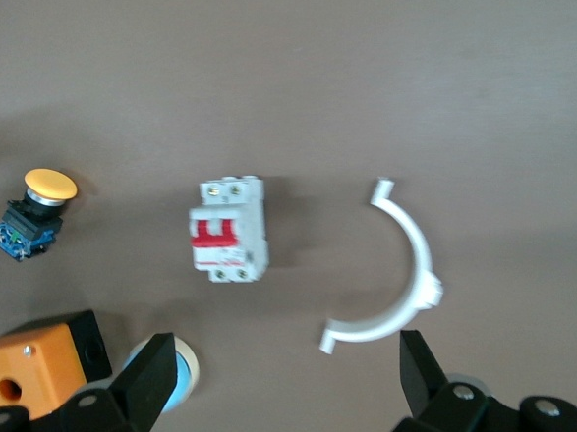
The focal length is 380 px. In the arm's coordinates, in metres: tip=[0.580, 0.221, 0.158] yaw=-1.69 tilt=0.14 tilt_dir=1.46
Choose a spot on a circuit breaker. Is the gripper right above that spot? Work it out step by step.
Circuit breaker: pixel (230, 230)
Where the gripper would land: (325, 248)
Error right in the image: about -0.059 m
Error up in the image: about 0.027 m
Image right, in the arm's axes = (cos(yaw), sin(yaw)) = (cos(-1.69), sin(-1.69)) = (-0.119, -0.993)
Image up, in the arm's axes = (-sin(yaw), cos(yaw)) = (0.993, -0.119)
Move = error right * image right + error up * image up = -0.059 * (-0.119, -0.993) + 0.027 * (0.993, -0.119) = (0.034, 0.055) m
Target = tip + move = (0.580, 0.221) + (0.034, 0.055) = (0.614, 0.276) m
Length of the move = sqrt(0.034^2 + 0.055^2) = 0.065 m
Lined up (within 0.02 m)? 0.065 >= 0.02, so no
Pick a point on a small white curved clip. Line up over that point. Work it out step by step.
Small white curved clip: pixel (425, 289)
Where the gripper would land: (325, 248)
Error right in the image: about 0.080 m
Error up in the image: about -0.028 m
Image right, in the arm's axes = (cos(yaw), sin(yaw)) = (cos(-1.69), sin(-1.69)) = (-0.119, -0.993)
Image up, in the arm's axes = (-sin(yaw), cos(yaw)) = (0.993, -0.119)
Move = error right * image right + error up * image up = 0.080 * (-0.119, -0.993) + (-0.028) * (0.993, -0.119) = (-0.037, -0.076) m
Target = tip + move = (0.580, 0.221) + (-0.037, -0.076) = (0.543, 0.145) m
Length of the move = sqrt((-0.037)^2 + (-0.076)^2) = 0.085 m
Lined up before the move (within 0.02 m)? 0.085 >= 0.02, so no
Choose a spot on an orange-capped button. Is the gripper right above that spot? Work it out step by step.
Orange-capped button: pixel (35, 208)
Where the gripper would land: (325, 248)
Error right in the image: about -0.241 m
Error up in the image: about 0.037 m
Image right, in the arm's axes = (cos(yaw), sin(yaw)) = (cos(-1.69), sin(-1.69)) = (-0.119, -0.993)
Image up, in the arm's axes = (-sin(yaw), cos(yaw)) = (0.993, -0.119)
Move = error right * image right + error up * image up = -0.241 * (-0.119, -0.993) + 0.037 * (0.993, -0.119) = (0.065, 0.235) m
Target = tip + move = (0.580, 0.221) + (0.065, 0.235) = (0.645, 0.456) m
Length of the move = sqrt(0.065^2 + 0.235^2) = 0.244 m
Lined up (within 0.02 m)? 0.244 >= 0.02, so no
